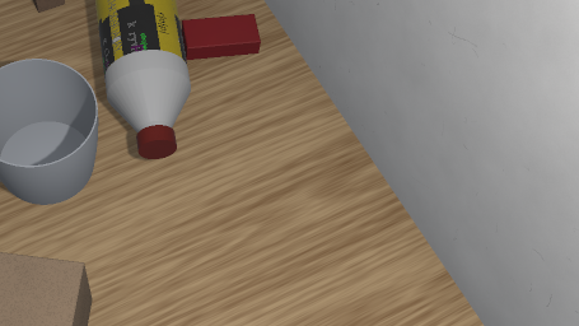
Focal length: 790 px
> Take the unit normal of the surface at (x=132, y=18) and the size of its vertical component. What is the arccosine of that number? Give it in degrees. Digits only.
12
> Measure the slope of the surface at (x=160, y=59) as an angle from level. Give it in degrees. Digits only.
18
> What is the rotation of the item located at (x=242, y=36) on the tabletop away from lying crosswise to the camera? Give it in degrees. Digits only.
12
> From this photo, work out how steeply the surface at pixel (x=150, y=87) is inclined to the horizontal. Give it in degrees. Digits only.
31
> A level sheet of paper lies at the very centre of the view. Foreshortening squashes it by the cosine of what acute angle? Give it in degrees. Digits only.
30
